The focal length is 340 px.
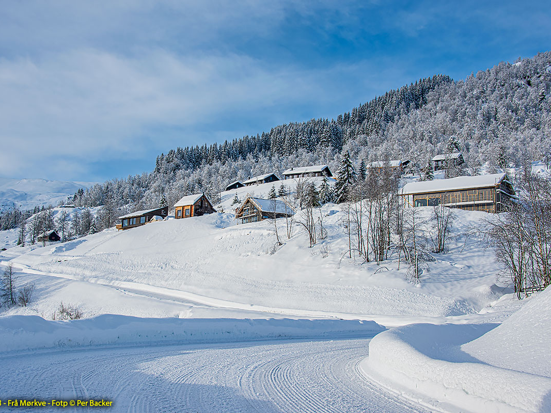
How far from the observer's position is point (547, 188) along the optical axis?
74.0 ft

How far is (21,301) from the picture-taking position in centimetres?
3189

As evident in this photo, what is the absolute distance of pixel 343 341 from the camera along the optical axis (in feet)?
37.7

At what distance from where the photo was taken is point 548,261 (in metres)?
21.9

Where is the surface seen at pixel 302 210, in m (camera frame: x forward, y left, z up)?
(46.92, -3.68, -0.63)

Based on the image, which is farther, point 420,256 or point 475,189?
point 475,189

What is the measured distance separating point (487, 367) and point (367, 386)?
2060mm

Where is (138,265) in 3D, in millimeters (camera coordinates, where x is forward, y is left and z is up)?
(44628, 18427, -7897)

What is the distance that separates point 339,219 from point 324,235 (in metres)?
4.29

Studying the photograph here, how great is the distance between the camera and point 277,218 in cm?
5549

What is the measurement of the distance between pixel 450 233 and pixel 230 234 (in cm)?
2715

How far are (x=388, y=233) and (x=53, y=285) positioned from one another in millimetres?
36024

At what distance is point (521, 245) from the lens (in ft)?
74.2

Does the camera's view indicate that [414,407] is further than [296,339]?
No

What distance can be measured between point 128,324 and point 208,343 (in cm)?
260

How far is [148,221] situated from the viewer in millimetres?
78258

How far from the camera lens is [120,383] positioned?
5.42m

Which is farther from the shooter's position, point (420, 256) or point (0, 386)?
point (420, 256)

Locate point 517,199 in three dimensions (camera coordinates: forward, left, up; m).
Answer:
(27.65, -19.32, 0.55)

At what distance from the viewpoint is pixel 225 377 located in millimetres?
6118

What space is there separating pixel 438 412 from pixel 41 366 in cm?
684

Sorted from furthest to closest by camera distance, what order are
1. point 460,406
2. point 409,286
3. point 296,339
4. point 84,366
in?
point 409,286 > point 296,339 > point 84,366 > point 460,406

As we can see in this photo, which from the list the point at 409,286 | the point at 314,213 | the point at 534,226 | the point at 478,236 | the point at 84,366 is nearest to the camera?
the point at 84,366
